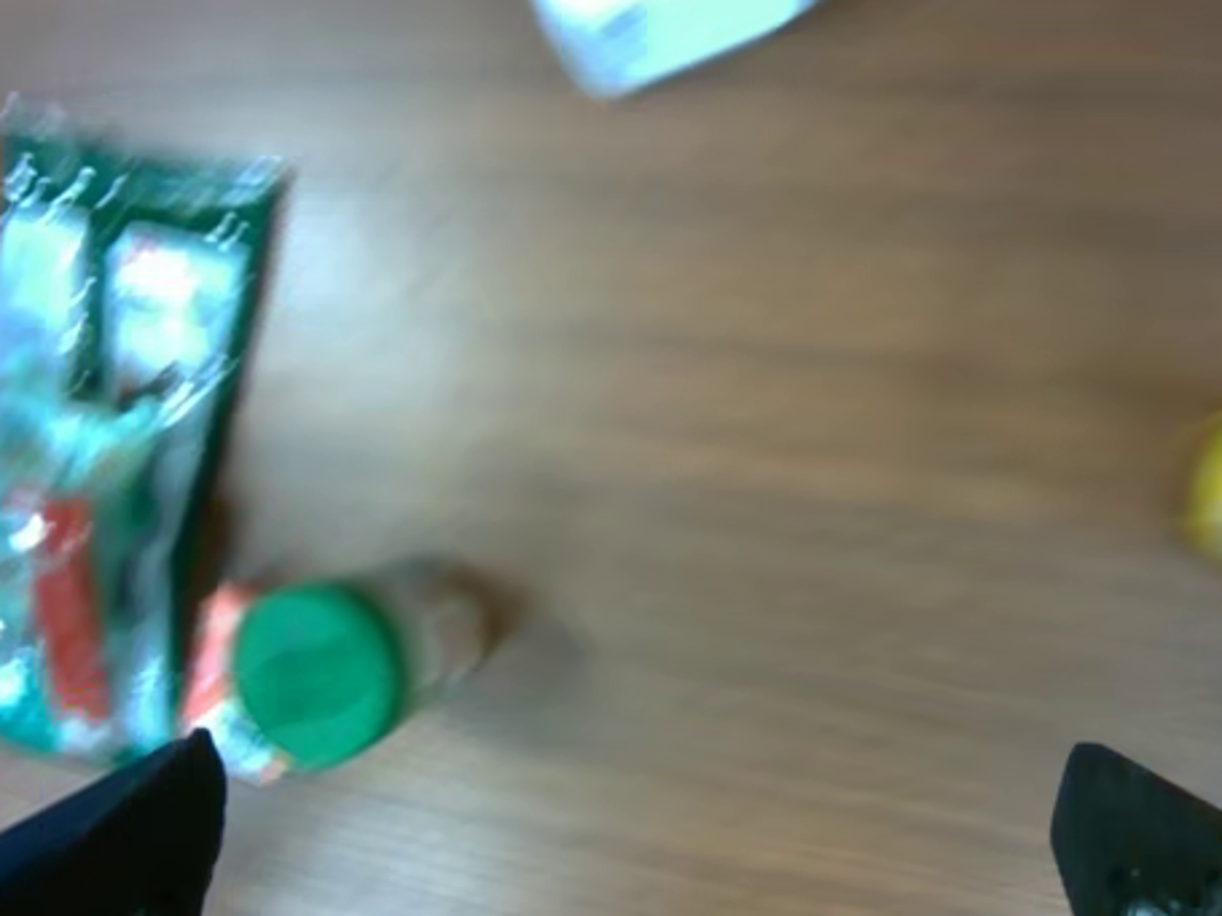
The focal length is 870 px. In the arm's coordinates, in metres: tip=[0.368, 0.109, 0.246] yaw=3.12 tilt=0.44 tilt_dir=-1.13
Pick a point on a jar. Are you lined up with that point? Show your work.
Jar: pixel (329, 656)
Spot straight below the gripper: (774, 528)
Offset right in the image ≈ -0.146 m
Offset up in the image ≈ -0.038 m
Image right, in the arm's axes = (cos(yaw), sin(yaw)) = (cos(3.12), sin(3.12)) = (-1.000, 0.022)
Image up, in the arm's axes = (-sin(yaw), cos(yaw)) = (-0.022, -1.000)
Move = offset right * image right + offset up * image up = -0.146 * (-1.000, 0.022) + (-0.038) * (-0.022, -1.000) = (0.147, 0.035) m
New position = tip + move = (0.368, 0.109) + (0.147, 0.035) = (0.515, 0.144) m
Distance to move = sqrt(0.147^2 + 0.035^2) = 0.151 m
Lined up (within 0.02 m)? 0.151 >= 0.02, so no
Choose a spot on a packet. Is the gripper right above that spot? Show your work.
Packet: pixel (130, 243)
Spot straight below the gripper: (774, 528)
Offset right in the image ≈ -0.290 m
Offset up in the image ≈ 0.125 m
Image right, in the arm's axes = (cos(yaw), sin(yaw)) = (cos(3.12), sin(3.12)) = (-1.000, 0.022)
Image up, in the arm's axes = (-sin(yaw), cos(yaw)) = (-0.022, -1.000)
Move = offset right * image right + offset up * image up = -0.290 * (-1.000, 0.022) + 0.125 * (-0.022, -1.000) = (0.287, -0.131) m
New position = tip + move = (0.368, 0.109) + (0.287, -0.131) = (0.655, -0.022) m
Distance to move = sqrt(0.287^2 + (-0.131)^2) = 0.315 m
Lined up (within 0.02 m)? 0.315 >= 0.02, so no
